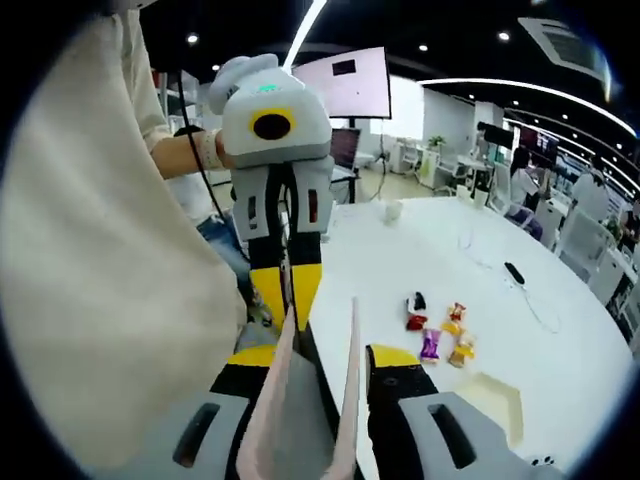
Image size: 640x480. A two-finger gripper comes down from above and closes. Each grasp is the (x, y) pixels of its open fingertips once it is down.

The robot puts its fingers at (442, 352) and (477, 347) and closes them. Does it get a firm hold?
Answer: Yes

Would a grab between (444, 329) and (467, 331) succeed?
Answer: Yes

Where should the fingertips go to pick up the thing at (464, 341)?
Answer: [[446, 341], [476, 350]]

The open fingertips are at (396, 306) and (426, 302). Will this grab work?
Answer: Yes

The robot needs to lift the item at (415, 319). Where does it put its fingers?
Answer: [[396, 315], [429, 310]]

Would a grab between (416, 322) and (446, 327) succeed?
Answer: No

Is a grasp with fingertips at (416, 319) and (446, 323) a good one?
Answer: No

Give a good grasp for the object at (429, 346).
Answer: [[418, 339], [440, 349]]

